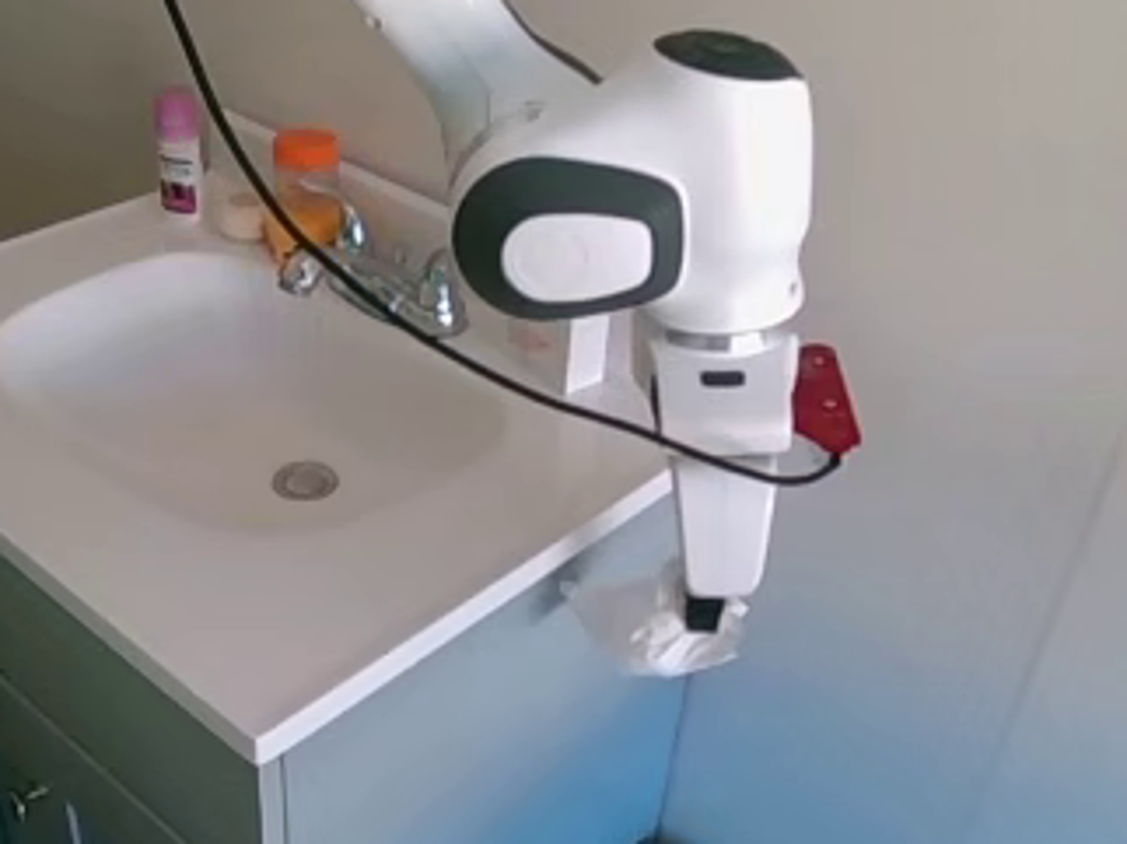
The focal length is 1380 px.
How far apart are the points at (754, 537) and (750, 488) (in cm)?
2.6
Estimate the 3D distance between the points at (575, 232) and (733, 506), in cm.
15.3
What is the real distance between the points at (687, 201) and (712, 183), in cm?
1.4
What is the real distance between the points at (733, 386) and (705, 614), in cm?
19.3
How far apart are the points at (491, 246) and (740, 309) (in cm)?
12.8
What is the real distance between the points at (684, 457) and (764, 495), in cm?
4.2
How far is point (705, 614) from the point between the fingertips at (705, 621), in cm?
1.6
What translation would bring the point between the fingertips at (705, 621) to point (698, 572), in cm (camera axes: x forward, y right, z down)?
-14.4, -3.1, -3.8
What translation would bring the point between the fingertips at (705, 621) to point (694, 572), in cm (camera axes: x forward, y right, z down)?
-14.3, -3.2, -3.8
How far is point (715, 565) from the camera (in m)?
0.681
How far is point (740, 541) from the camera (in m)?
0.673
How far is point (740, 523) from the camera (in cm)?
66.9
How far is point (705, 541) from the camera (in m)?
0.675
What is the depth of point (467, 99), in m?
0.714
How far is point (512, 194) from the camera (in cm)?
62.4
